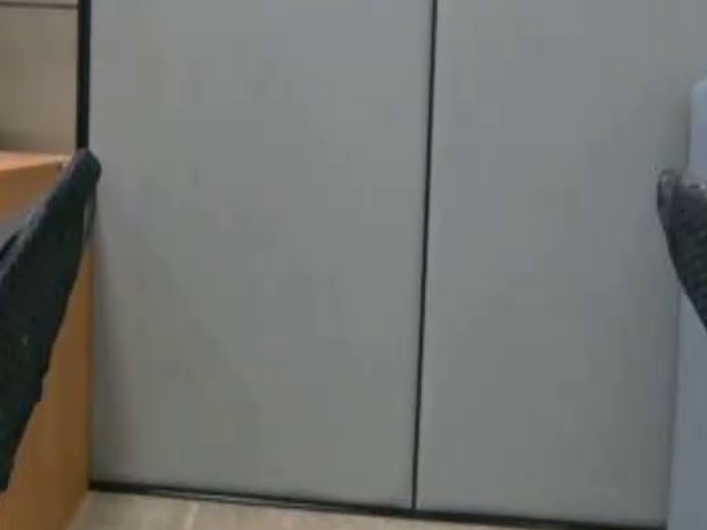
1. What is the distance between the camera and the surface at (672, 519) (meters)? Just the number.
1.023
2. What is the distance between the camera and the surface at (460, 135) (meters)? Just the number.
1.009
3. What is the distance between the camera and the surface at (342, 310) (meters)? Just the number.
1.052
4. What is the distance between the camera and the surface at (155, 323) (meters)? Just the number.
1.062
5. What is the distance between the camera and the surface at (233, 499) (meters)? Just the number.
1.101
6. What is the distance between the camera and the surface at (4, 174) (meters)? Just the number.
0.750
